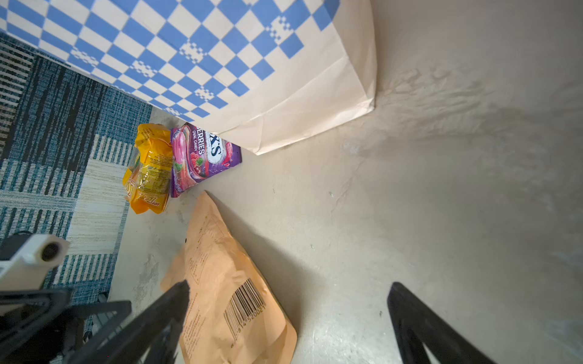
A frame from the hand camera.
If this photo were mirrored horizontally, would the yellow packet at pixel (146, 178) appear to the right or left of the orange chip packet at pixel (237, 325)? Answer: right
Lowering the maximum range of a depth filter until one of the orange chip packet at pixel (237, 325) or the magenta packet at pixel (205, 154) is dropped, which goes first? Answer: the magenta packet
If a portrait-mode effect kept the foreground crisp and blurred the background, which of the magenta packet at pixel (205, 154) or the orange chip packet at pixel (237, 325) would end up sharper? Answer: the orange chip packet
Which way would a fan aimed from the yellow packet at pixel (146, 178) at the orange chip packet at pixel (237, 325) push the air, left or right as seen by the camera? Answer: right
